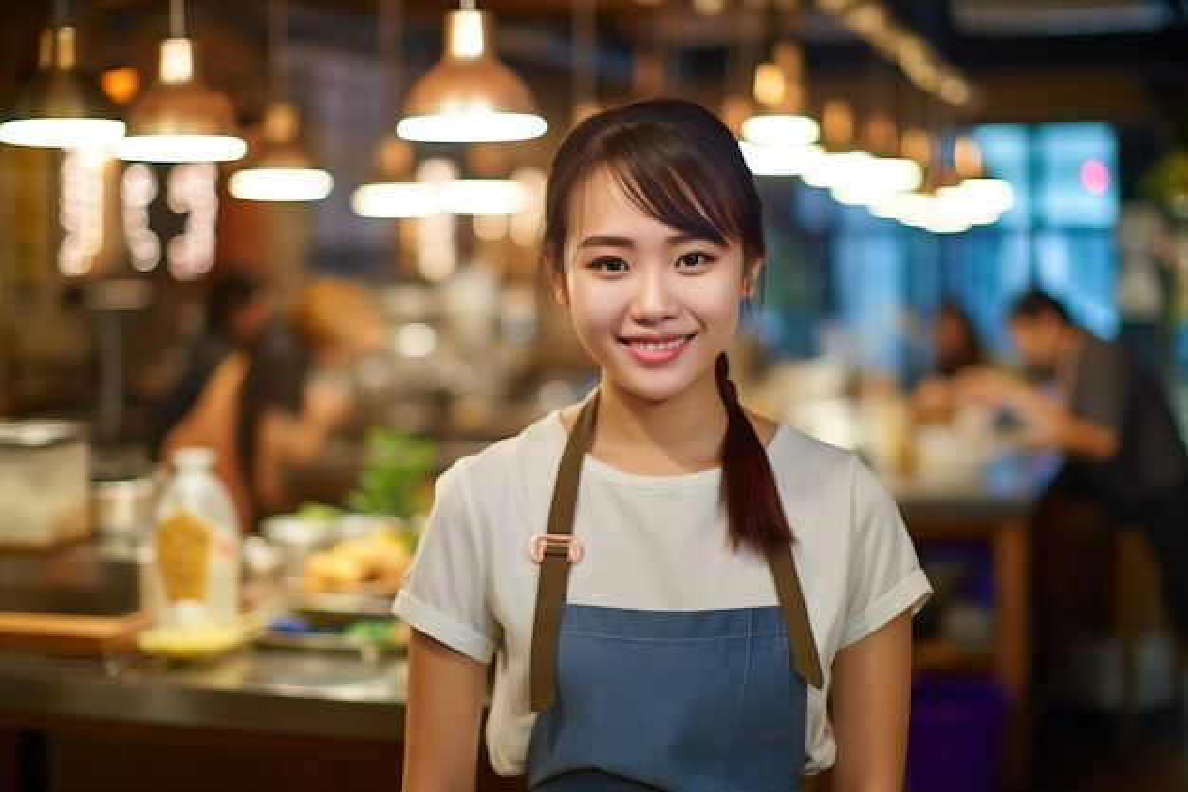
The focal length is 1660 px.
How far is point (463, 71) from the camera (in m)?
3.141
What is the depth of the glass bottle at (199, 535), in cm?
368.6
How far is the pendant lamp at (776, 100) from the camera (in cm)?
501.6
